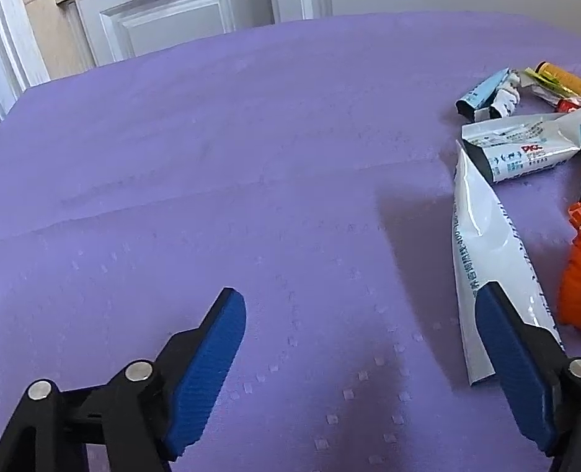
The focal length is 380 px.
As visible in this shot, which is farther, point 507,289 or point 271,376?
point 271,376

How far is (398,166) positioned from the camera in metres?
0.21

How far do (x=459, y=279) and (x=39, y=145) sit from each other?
0.40 metres

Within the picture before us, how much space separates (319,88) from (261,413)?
24.5cm

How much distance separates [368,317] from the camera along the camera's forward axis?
153 millimetres

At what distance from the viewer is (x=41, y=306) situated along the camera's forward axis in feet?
0.62

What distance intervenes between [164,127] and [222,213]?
0.425 ft

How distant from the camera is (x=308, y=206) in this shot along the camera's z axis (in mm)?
203

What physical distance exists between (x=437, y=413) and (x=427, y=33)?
36.3 centimetres

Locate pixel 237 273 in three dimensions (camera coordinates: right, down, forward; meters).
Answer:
(-0.025, 0.018, 0.181)

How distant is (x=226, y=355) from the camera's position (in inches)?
4.11

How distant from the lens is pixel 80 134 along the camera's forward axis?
31.9 cm

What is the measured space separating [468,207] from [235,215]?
0.12 metres

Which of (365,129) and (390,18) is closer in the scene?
(365,129)

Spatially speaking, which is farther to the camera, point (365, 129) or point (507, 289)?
point (365, 129)

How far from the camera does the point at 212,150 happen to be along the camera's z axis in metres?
0.26

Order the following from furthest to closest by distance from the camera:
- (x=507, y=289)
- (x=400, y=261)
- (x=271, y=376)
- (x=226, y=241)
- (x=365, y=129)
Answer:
1. (x=365, y=129)
2. (x=226, y=241)
3. (x=400, y=261)
4. (x=271, y=376)
5. (x=507, y=289)

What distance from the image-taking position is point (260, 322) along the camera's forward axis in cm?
16.2

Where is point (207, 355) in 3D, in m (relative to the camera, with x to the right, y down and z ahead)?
(-0.022, 0.030, 0.092)

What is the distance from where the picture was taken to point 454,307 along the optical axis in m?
0.15

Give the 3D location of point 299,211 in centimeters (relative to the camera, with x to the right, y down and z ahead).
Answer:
(0.5, -1.3, 20.2)

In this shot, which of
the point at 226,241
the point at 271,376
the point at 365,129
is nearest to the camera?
the point at 271,376

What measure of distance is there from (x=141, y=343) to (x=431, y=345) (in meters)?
0.13
